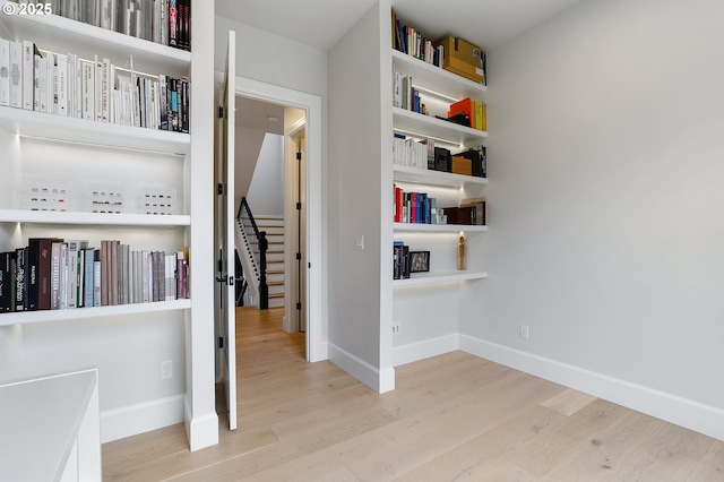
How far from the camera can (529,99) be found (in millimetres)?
3041

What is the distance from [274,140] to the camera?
372 inches

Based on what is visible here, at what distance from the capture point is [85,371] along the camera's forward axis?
1178 millimetres

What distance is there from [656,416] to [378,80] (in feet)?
9.96

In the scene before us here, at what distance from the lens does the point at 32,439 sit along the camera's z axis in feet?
2.59

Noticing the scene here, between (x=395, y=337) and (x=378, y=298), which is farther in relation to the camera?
(x=395, y=337)

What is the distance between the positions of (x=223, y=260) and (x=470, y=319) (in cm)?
249

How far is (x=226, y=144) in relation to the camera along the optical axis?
2129mm

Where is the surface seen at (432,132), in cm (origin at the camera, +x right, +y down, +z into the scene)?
(69, -105, 338)

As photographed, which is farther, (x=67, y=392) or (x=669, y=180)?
(x=669, y=180)

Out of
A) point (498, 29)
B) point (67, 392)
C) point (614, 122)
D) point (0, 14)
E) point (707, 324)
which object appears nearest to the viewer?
point (67, 392)

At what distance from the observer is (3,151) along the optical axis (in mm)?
1652

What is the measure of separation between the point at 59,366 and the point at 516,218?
3.44 meters

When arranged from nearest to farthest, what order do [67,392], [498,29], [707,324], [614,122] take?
1. [67,392]
2. [707,324]
3. [614,122]
4. [498,29]

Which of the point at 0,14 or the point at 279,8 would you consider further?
the point at 279,8

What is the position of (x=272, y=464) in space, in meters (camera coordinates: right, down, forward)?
(-0.47, 1.17, 1.81)

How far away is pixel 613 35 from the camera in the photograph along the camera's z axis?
8.21ft

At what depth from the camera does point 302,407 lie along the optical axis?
7.92ft

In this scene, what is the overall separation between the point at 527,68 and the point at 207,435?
3681mm

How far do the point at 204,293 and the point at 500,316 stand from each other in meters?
2.60

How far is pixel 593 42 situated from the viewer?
261 cm

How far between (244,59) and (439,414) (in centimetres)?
315

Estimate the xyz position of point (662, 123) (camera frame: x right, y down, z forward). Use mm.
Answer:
(1981, -772, 2283)
